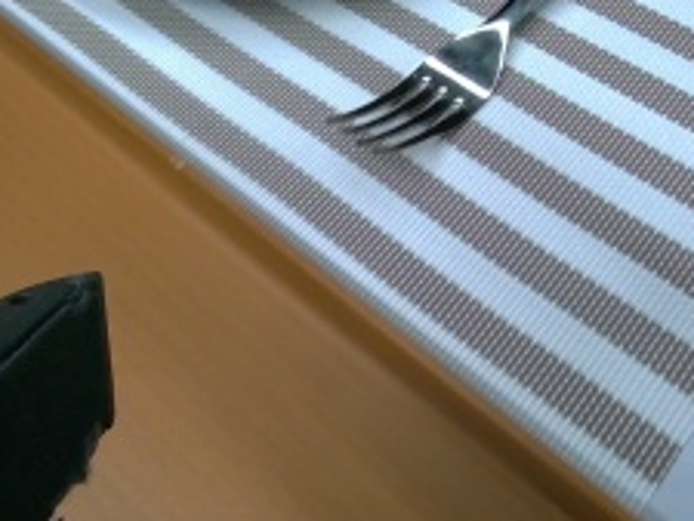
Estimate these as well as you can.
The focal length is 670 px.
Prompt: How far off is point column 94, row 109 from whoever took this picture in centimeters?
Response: 20.3 cm.

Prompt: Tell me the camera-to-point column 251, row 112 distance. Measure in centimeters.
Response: 20.6 cm.

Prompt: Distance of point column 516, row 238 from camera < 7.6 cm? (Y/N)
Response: N.

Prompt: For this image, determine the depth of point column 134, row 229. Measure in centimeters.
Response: 19.0 cm.

